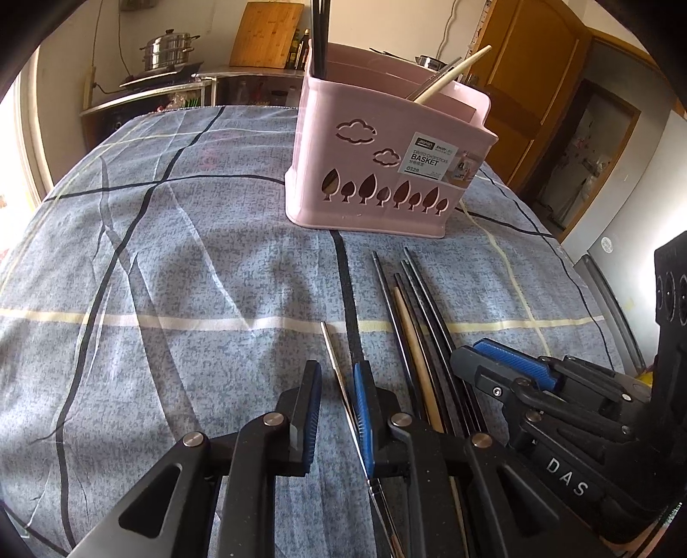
Which of the lone chopstick @ column 339, row 374 and the pink basket @ column 387, row 172 is at the greater distance from the camera? Answer: The pink basket.
What's the distance to the blue checked tablecloth @ column 171, row 279 from the camera position in cm? Spell it out. Answer: Fourteen centimetres.
How far back from the lens is the surface at column 429, row 255 in cm? Spell it out. Answer: Twenty centimetres.
